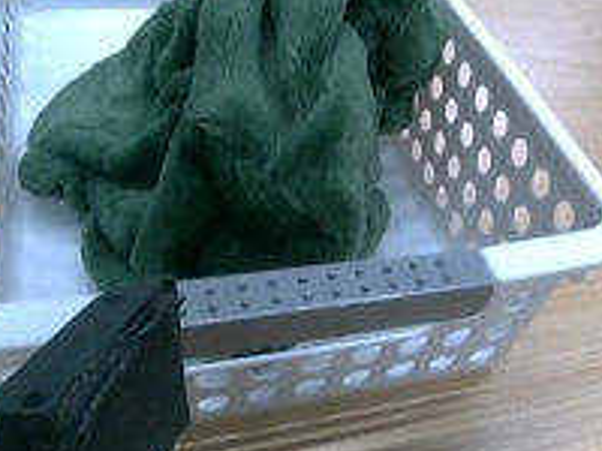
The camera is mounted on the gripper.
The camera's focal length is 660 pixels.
Query: Is the white perforated basket at (534, 160) farther from the camera than point (353, 151)? Write 1 for yes and 0 for no.
Result: 1
Query: Which has the lower depth value, the crumpled dark green cloth at (242, 103) or point (67, 211)?
Result: the crumpled dark green cloth at (242, 103)
Query: Distance of point (437, 302) from the lens?
Result: roughly 5.7 inches
